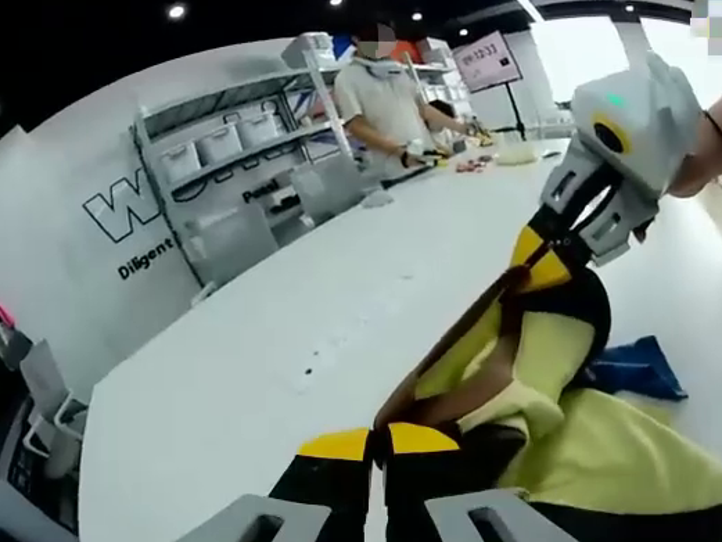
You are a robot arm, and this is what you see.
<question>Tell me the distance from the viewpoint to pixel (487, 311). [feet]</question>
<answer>0.5</answer>
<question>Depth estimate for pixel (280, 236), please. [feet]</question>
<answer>6.3</answer>
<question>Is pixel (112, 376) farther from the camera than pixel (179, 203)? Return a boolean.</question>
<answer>False</answer>
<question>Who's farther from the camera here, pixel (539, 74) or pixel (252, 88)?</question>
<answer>pixel (539, 74)</answer>
